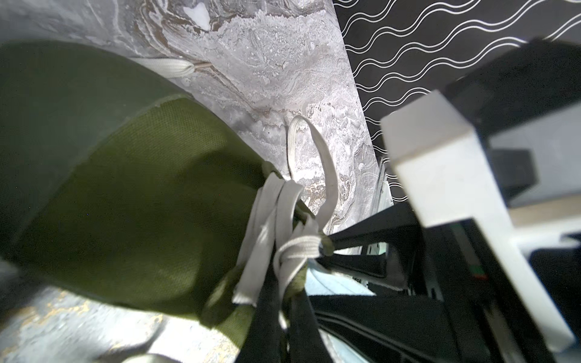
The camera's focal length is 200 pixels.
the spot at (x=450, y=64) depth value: 36.4 centimetres
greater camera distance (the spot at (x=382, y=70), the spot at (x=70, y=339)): The spot at (x=382, y=70)
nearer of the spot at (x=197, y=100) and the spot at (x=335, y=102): The spot at (x=197, y=100)
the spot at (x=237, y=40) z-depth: 18.1 centimetres
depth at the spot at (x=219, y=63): 16.6 centimetres
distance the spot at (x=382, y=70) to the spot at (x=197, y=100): 41.1 centimetres
